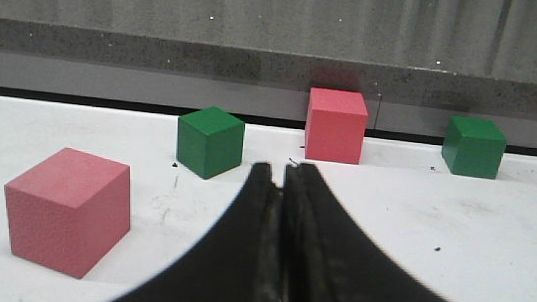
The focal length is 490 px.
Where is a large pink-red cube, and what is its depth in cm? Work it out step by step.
Location: (68, 203)
Edge pixels: (5, 192), (128, 229)
Size in the image = sqrt((128 - 5)^2 + (229 - 192)^2) = 128 px
True size ≈ 9.2 cm
Depth = focal length * true size / size in the image = 490 * 9.2 / 128 = 35.2 cm
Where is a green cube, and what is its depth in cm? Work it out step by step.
Location: (210, 133)
Edge pixels: (210, 107), (210, 177)
Size in the image = 177 - 107 = 70 px
True size ≈ 7.1 cm
Depth = focal length * true size / size in the image = 490 * 7.1 / 70 = 49.7 cm
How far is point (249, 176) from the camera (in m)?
0.113
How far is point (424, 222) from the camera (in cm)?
44.6
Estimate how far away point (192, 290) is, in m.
0.063
